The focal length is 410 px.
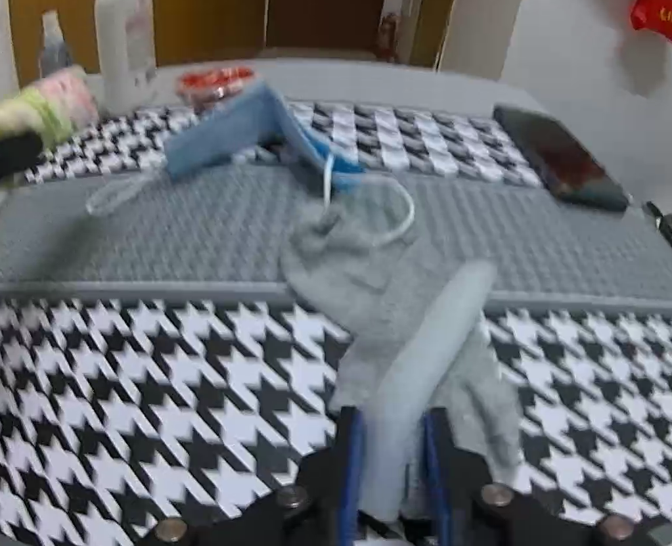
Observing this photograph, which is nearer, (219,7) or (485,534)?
(485,534)

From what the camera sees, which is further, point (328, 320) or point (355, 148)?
point (355, 148)

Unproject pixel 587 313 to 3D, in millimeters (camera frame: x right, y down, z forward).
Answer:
(132, 19, 182)

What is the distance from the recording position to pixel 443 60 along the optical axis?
177.8cm

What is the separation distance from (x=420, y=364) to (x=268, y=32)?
13.083 feet

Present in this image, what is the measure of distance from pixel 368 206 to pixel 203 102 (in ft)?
0.747

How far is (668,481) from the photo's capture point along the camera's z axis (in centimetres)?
11.1

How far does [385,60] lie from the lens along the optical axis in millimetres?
3178

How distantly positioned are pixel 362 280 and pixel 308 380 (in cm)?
5.6

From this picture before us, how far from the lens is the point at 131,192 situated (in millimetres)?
241

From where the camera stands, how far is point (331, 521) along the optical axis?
0.070 metres

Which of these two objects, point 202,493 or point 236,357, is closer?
point 202,493

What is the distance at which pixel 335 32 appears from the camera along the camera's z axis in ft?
10.817

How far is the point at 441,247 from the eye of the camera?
21.1 cm

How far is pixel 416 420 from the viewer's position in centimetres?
12.0

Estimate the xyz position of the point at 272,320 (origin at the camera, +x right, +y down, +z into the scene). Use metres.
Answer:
(-0.027, 0.020, 0.170)

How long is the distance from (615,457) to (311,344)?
0.452ft
